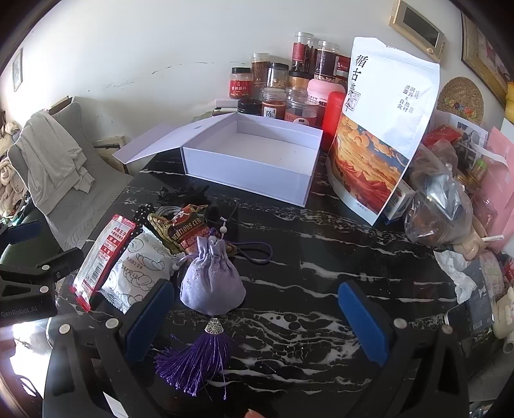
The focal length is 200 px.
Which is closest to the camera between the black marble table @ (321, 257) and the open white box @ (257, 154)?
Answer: the black marble table
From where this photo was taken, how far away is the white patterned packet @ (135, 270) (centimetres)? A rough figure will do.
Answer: ~18 cm
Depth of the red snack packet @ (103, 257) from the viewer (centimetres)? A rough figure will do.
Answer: ~20 cm
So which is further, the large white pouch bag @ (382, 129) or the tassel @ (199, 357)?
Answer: the large white pouch bag
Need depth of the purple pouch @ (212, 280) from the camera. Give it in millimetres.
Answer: ~171 mm
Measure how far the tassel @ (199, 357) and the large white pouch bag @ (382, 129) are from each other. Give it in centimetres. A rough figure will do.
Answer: ~36 cm
